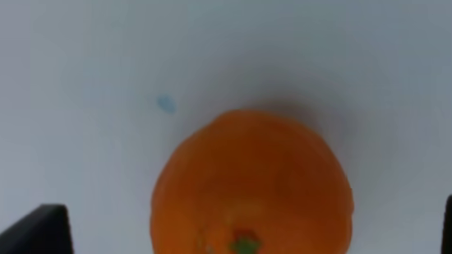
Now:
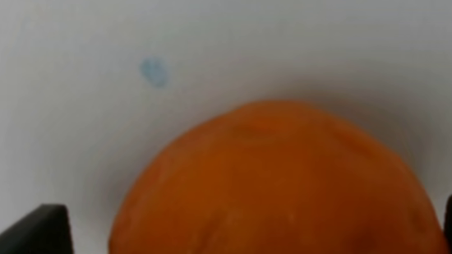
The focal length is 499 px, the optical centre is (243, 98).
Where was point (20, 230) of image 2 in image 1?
on the gripper
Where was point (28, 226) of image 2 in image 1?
on the gripper
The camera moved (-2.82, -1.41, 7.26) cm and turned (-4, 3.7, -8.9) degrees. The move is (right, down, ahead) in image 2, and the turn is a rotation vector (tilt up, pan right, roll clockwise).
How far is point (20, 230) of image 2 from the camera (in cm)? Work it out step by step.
Match in image 1: it moves with the camera, so can't triangulate
Estimated depth ≈ 10.2 cm
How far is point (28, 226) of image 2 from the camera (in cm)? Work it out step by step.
Match in image 1: it moves with the camera, so can't triangulate
Estimated depth ≈ 10.4 cm
